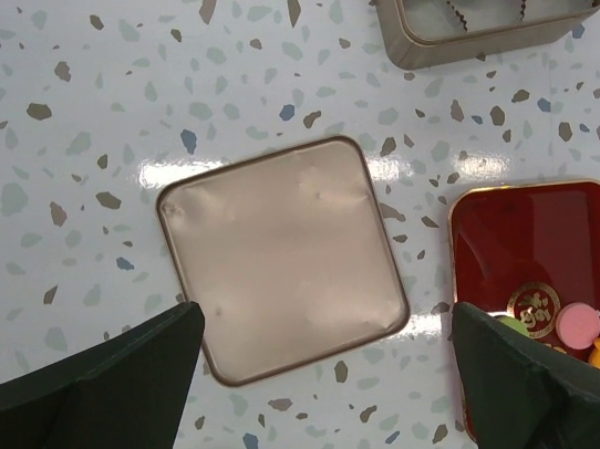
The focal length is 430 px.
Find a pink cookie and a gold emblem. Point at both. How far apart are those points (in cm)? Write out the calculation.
Pink cookie: at (579, 324), depth ≈ 41.2 cm
Gold emblem: at (535, 305), depth ≈ 41.3 cm
Gap across the image ≈ 4.6 cm
Depth gap = 41.3 − 41.2 = 0.1 cm
Straight-line distance = √(gap across the image² + depth gap²) = √(4.6² + 0.1²) = 4.6 cm
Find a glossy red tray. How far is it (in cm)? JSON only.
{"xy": [535, 247], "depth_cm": 41.4}
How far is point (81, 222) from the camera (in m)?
0.363
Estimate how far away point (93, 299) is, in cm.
36.6
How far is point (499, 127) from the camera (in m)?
0.408
